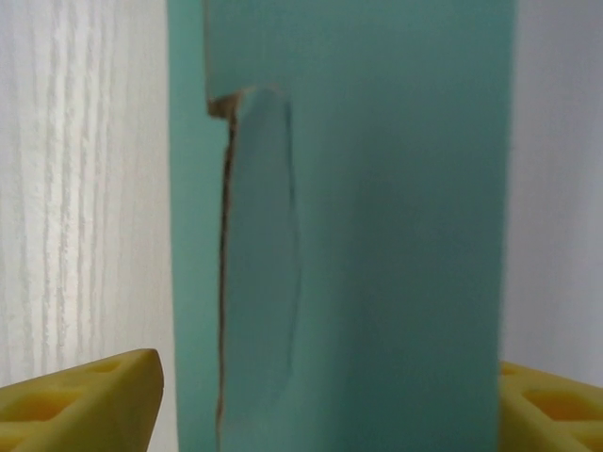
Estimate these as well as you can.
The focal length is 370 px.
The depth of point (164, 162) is 13.5 cm.
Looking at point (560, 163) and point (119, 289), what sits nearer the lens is point (119, 289).
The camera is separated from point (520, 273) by 16.2 cm.
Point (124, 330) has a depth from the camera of 13.8 cm.
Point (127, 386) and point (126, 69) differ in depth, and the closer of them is point (127, 386).
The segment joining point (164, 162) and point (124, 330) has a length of 6.5 cm.
